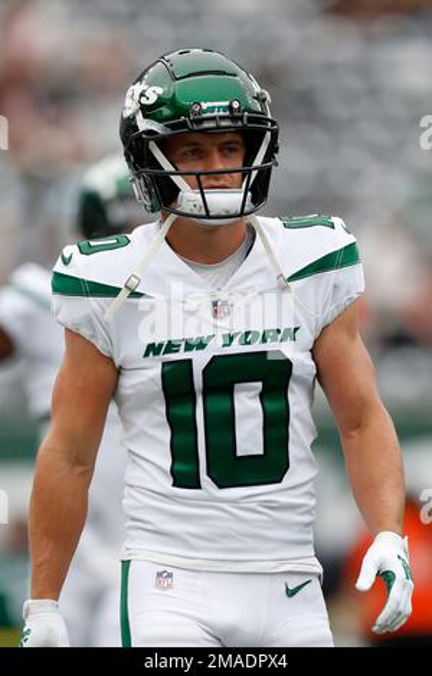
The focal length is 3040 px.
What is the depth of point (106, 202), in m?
10.180
